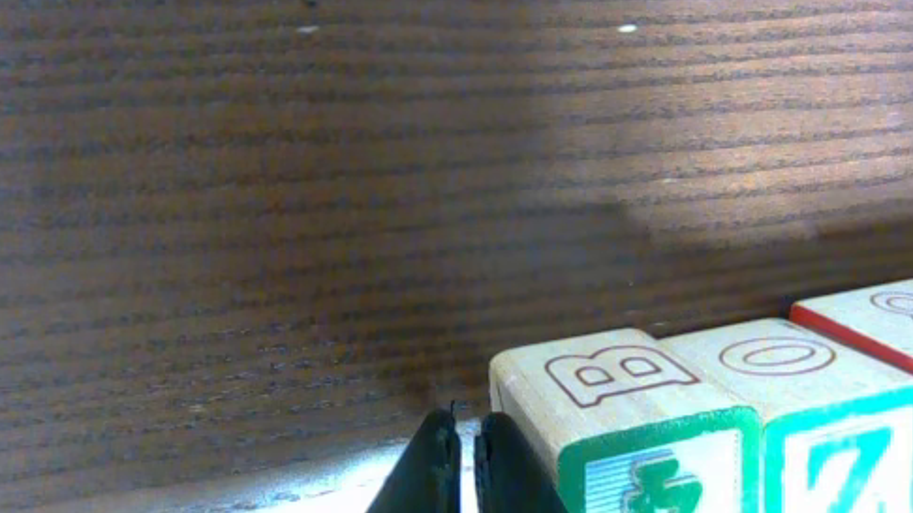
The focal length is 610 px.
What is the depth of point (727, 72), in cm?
10.6
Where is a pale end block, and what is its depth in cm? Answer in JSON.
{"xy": [643, 435], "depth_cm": 7.8}
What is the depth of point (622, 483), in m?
0.078
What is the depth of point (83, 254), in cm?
8.4
